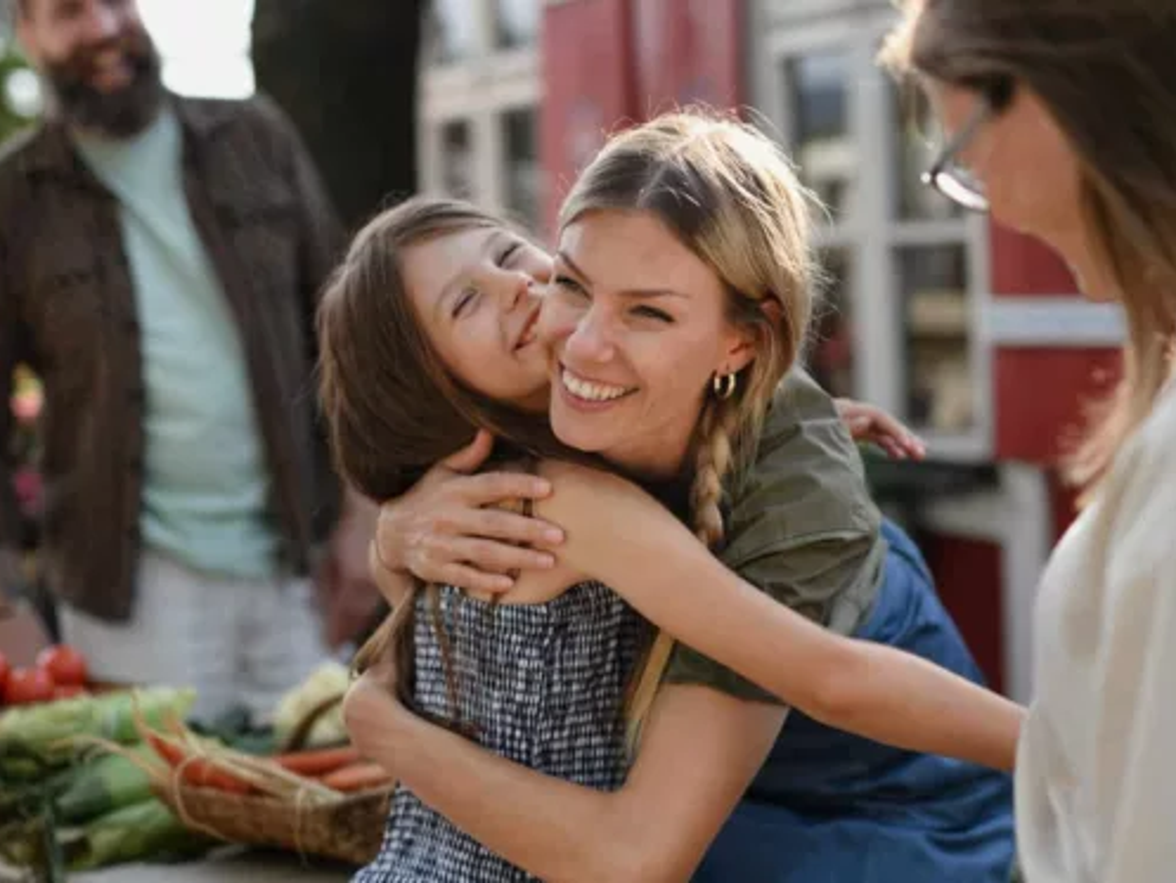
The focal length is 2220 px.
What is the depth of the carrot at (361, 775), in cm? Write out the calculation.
Edges: (322, 782), (386, 771)
Actual size ≈ 10.3 cm
Size in the image = √((386 - 322)² + (782 - 771)²) = 65 px
Depth = focal length × actual size / size in the image = 2220 × 10.3 / 65 = 351.8 cm
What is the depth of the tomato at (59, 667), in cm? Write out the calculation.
Edges: (36, 664), (87, 664)
Actual size ≈ 9.4 cm
Size in the image = 87 - 36 = 51 px
Depth = focal length × actual size / size in the image = 2220 × 9.4 / 51 = 409.2 cm
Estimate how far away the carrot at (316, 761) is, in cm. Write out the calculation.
Edges: (278, 763), (357, 753)
Actual size ≈ 13.1 cm
Size in the image = √((357 - 278)² + (763 - 753)²) = 80 px
Depth = focal length × actual size / size in the image = 2220 × 13.1 / 80 = 363.5 cm
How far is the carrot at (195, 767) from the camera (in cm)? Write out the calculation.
Edges: (146, 736), (253, 793)
Actual size ≈ 19.7 cm
Size in the image = √((253 - 146)² + (793 - 736)²) = 121 px
Depth = focal length × actual size / size in the image = 2220 × 19.7 / 121 = 361.4 cm
